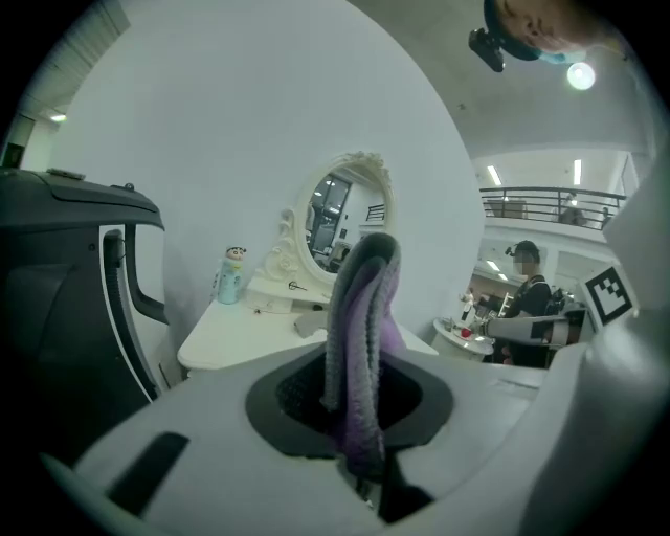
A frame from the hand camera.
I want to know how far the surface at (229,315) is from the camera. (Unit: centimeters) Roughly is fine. Approximately 45 cm.
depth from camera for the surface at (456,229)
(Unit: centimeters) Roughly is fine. Approximately 121 cm.
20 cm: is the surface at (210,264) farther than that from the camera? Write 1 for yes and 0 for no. 1
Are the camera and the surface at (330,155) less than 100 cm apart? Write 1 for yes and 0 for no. 1
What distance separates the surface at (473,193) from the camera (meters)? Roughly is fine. Approximately 1.26 m.
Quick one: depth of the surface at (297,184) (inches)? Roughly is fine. Approximately 24 in.
